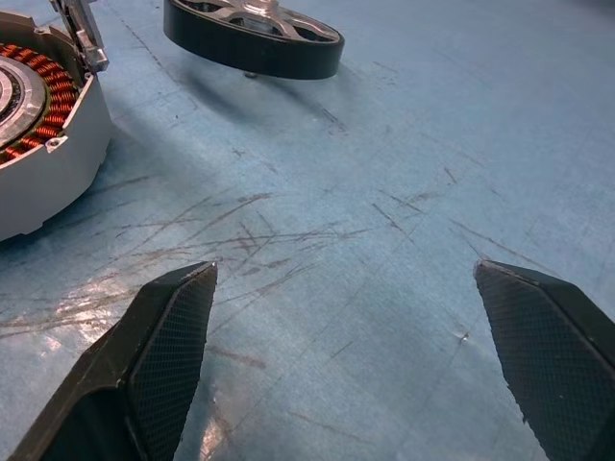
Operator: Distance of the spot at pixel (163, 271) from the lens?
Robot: It's roughly 12.5 cm from the lens.
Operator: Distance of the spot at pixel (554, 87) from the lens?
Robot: It's roughly 24.0 cm from the lens.
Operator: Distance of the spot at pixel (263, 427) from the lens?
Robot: It's roughly 10.3 cm from the lens.
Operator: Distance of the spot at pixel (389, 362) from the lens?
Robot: It's roughly 11.9 cm from the lens.
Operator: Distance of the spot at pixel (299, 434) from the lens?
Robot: It's roughly 10.3 cm from the lens.
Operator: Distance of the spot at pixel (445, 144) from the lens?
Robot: It's roughly 18.7 cm from the lens.
